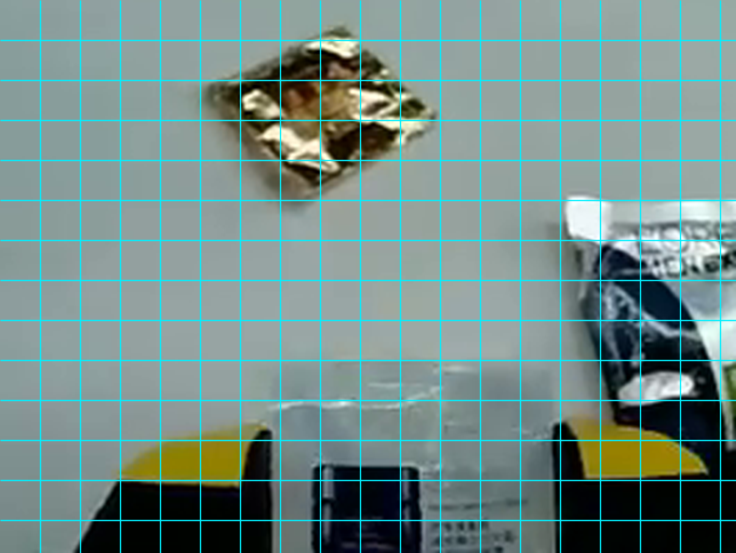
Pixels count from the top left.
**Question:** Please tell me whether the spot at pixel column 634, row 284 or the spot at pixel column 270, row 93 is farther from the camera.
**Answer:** spot at pixel column 270, row 93

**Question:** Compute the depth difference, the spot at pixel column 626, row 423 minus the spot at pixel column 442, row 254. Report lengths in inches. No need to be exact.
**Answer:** -1

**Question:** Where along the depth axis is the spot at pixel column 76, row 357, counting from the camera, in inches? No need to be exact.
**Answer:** 6

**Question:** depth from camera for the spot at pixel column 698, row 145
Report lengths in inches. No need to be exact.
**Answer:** 8

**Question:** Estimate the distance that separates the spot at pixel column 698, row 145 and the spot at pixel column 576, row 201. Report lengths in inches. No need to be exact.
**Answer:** 3

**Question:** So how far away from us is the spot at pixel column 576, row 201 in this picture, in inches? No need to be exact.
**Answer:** 7

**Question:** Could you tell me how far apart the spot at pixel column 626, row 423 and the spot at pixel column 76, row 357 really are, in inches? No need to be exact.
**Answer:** 6

